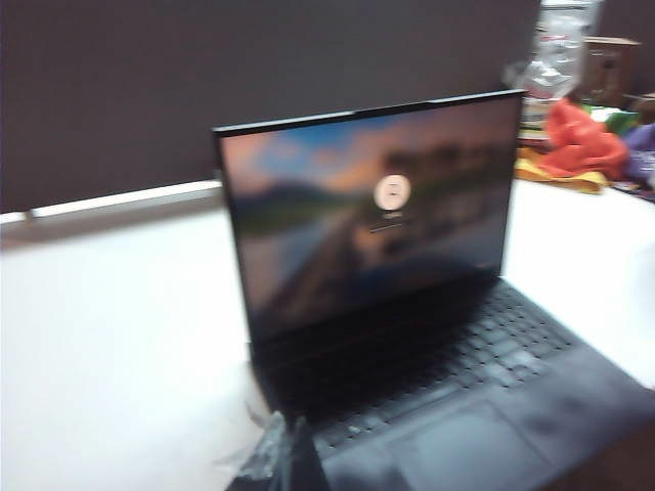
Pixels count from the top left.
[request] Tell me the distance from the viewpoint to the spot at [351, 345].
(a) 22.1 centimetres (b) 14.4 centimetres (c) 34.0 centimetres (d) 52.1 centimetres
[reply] d
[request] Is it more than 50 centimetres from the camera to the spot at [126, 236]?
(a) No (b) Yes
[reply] b
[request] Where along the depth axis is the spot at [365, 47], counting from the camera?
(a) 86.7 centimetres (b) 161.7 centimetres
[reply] a
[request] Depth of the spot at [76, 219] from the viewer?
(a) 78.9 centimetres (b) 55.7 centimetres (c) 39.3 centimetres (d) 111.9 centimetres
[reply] a
